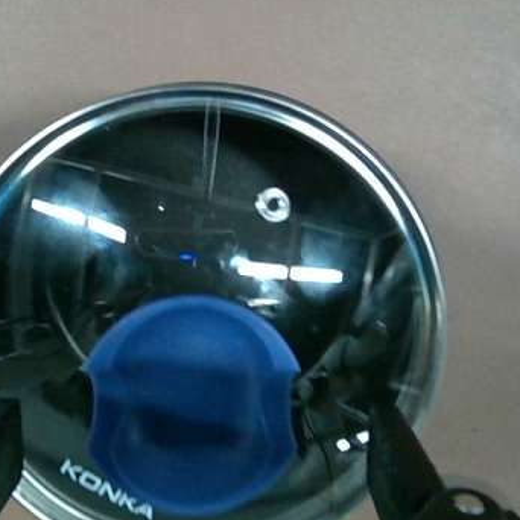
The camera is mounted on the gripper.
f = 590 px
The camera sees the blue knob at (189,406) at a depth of 158 mm.
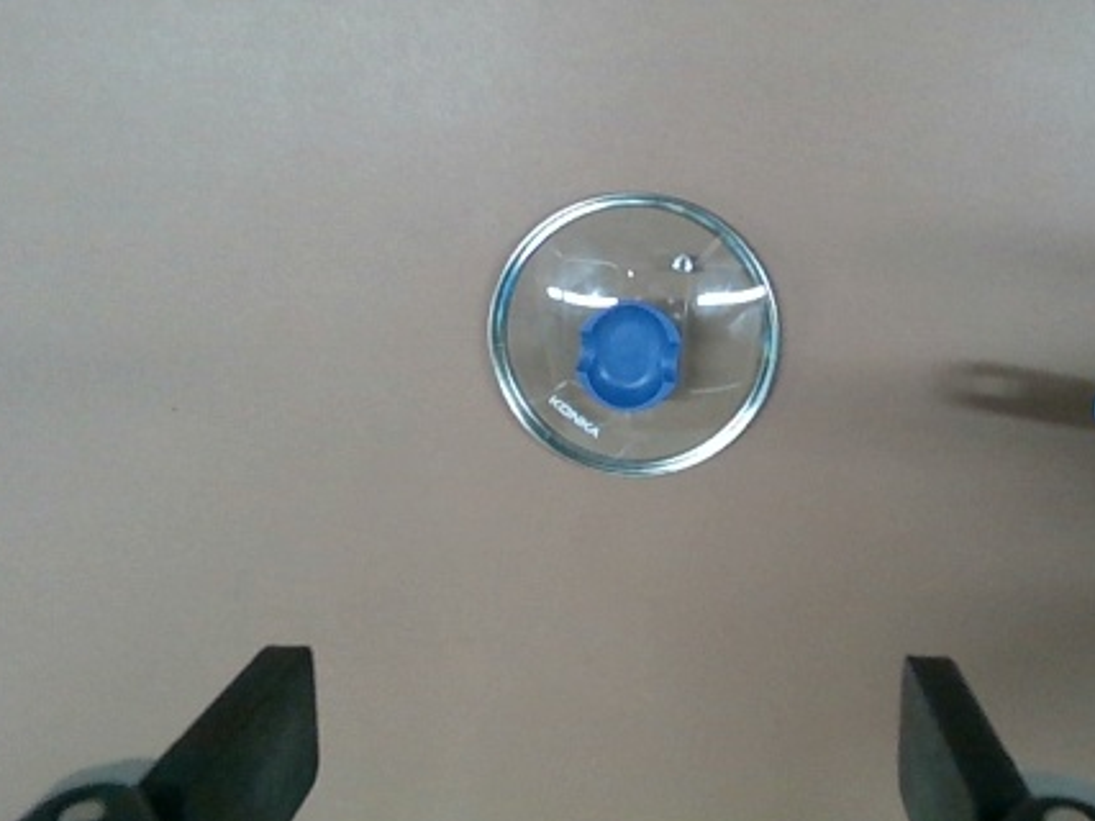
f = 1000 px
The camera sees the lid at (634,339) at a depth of 545 mm.
